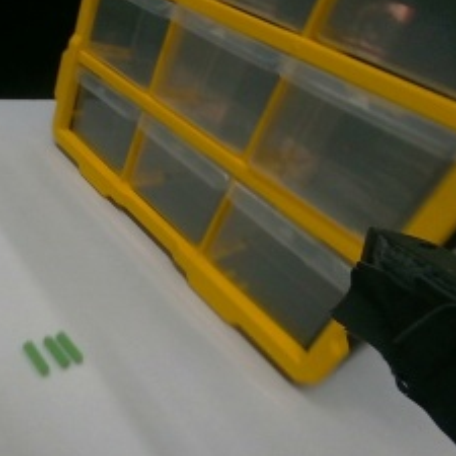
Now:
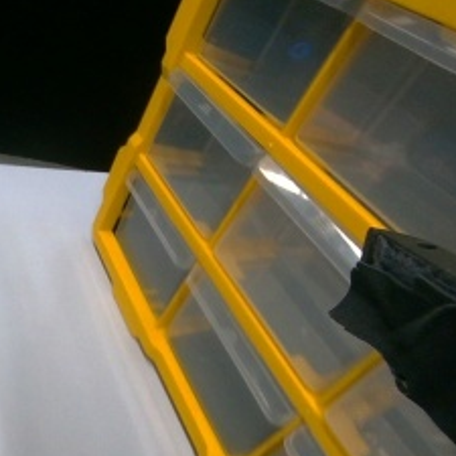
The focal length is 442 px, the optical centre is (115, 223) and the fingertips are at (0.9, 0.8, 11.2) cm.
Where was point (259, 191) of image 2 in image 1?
[179, 30]
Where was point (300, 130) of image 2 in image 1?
out of view
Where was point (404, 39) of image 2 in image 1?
out of view
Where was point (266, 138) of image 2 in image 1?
out of view
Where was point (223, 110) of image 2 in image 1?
out of view
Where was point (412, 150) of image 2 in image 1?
out of view
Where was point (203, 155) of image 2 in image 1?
[132, 47]
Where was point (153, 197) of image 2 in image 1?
[98, 79]
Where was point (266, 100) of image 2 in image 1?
out of view
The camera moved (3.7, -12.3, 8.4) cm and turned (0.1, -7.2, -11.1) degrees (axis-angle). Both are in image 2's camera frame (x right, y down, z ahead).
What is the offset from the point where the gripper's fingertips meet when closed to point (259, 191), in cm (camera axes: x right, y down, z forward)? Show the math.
In image 1: (179, 30)
Lens distortion: small
Corrected for the turn = (179, 30) rotated by (-0.1, 7.2, 11.1) degrees = (274, 47)
Disparity in y = 47 - 191 = -144 px
Pixels from centre = 47 - 223 = -176 px
Depth = (focal length * move down - pixels from centre * move ahead) / disparity = (442 * (-12.3) - (-176) * 8.4) / (-144) = (-5436.6 - (-1478.4)) / (-144) = -3958.2 / (-144) = 27.5 cm
Right of the camera = (x - centre x) * depth / focal length = (259 - 115) * 27.5 / 442 = 9.0 cm
Down from the camera = (y - centre y) * depth / focal length = (191 - 223) * 27.5 / 442 = -2.0 cm
From the fingertips = (right, down, depth) - fingertips = (9.0, -2.0, 27.5) - (0.9, 0.8, 11.2) = (8.1, -2.8, 16.3) cm
If I closed now, would that point be between the fingertips? no
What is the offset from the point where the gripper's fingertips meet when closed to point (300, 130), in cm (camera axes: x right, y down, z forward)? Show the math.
In image 1: out of view, so can't triangulate
Estimated depth ~ 25.9 cm
Right of the camera = (x - centre x) * depth / focal length = (300 - 115) * 25.9 / 442 = 10.8 cm
Down from the camera = (y - centre y) * depth / focal length = (130 - 223) * 25.9 / 442 = -5.4 cm
From the fingertips = (right, down, depth) - fingertips = (10.8, -5.4, 25.9) - (0.9, 0.8, 11.2) = (9.9, -6.2, 14.7) cm
If I closed now, would that point be between the fingertips? no
